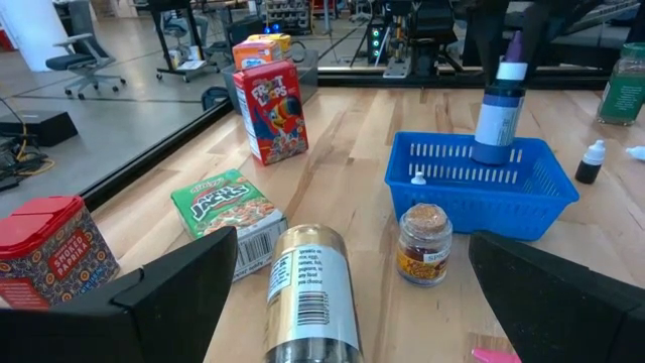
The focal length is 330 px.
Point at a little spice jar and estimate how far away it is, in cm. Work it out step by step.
Position in the image: (424, 223)
Edge pixels: (421, 284), (427, 204)
Apparent size = √((427 - 421)² + (284 - 204)²) = 80 px
Real size ≈ 7.3 cm
Distance = focal length × real size / apparent size = 330 × 7.3 / 80 = 30.1 cm
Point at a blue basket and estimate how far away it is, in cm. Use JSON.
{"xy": [507, 200], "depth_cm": 31.1}
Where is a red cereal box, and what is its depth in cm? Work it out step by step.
Position in the image: (267, 87)
Edge pixels: (262, 66), (285, 157)
Apparent size = √((285 - 262)² + (157 - 66)²) = 94 px
Real size ≈ 14.3 cm
Distance = focal length × real size / apparent size = 330 × 14.3 / 94 = 50.2 cm
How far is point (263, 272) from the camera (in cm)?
32.8
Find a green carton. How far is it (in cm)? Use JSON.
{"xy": [220, 202], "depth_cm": 35.9}
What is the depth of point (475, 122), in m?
0.60
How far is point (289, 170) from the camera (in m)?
0.50
